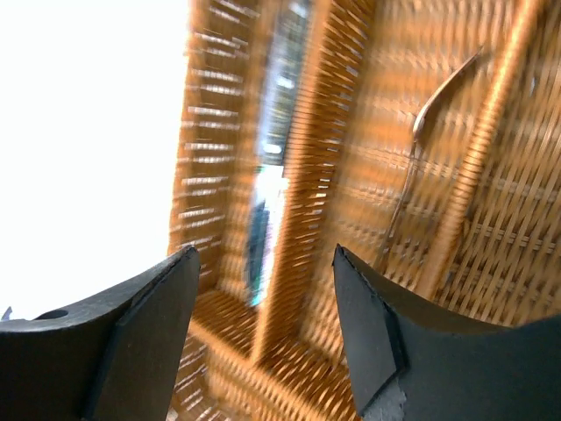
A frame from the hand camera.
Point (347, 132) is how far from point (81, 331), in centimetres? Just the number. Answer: 19.7
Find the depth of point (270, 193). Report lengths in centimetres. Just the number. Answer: 26.9
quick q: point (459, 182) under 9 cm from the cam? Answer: No
